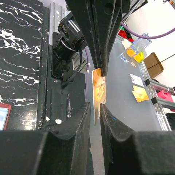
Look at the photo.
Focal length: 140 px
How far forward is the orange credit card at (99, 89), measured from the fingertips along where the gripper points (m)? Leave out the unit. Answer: 0.02
